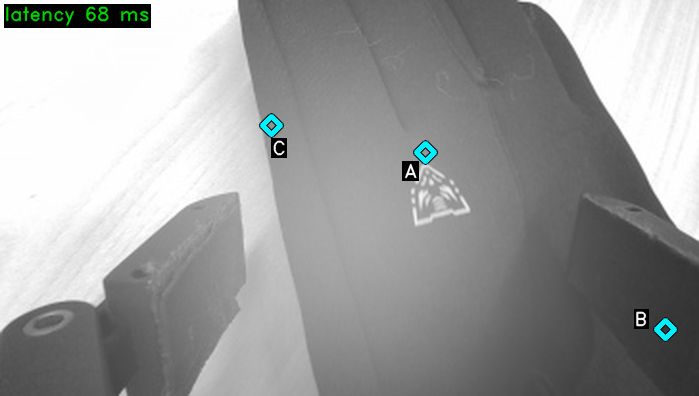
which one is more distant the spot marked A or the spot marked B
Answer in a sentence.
Of the spot marked A and the spot marked B, the one farther from the camera is the spot marked A.

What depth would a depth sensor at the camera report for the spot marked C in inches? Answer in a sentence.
The distance between the camera and the spot marked C comes out to 3.9 in.

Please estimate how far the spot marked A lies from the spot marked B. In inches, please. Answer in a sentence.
The distance separating the spot marked A and the spot marked B is roughly 2.1 in.

